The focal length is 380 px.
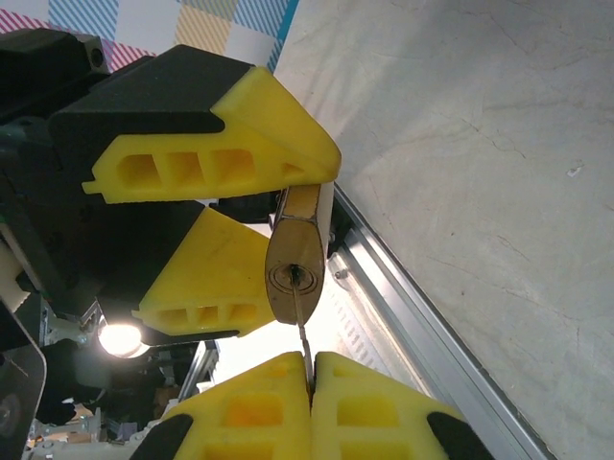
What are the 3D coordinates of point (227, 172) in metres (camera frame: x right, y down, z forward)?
(-0.020, -0.016, 0.102)

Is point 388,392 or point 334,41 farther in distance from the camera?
point 334,41

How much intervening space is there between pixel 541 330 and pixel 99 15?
0.693m

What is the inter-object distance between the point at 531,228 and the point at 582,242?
1.40 inches

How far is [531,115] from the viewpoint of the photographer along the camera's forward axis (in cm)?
29.4

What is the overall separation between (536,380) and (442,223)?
0.489 ft

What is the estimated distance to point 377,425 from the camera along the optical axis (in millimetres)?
70

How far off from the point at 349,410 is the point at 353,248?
1.308ft

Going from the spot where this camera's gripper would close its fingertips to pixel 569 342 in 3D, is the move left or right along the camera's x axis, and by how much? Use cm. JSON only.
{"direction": "right", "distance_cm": 18.8}

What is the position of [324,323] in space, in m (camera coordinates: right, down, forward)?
(0.030, 0.125, 0.510)

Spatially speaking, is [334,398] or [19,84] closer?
[334,398]

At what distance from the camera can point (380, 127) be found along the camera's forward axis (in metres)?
0.436

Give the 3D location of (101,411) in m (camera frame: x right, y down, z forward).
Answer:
(-1.227, 1.100, 2.276)

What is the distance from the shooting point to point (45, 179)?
9.4cm

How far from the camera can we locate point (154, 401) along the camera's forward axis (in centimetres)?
258.5

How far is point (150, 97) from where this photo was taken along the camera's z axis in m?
0.091

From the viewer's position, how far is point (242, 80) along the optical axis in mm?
103

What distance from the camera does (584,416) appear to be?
0.841 ft

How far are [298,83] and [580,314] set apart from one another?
486 mm

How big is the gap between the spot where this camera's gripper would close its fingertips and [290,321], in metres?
0.032

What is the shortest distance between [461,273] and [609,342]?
0.379 feet

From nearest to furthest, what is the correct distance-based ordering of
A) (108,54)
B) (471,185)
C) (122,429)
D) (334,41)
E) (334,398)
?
(334,398), (471,185), (334,41), (108,54), (122,429)

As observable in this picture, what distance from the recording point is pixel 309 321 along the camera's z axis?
1.773 ft

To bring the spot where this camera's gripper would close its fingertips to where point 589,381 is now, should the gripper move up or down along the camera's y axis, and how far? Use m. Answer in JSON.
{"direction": "down", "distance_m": 0.068}

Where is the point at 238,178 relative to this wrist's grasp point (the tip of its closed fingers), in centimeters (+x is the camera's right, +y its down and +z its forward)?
(-1.9, -4.9, 0.9)

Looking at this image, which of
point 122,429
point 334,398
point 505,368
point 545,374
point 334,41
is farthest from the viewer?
point 122,429

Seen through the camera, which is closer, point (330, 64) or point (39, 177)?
point (39, 177)
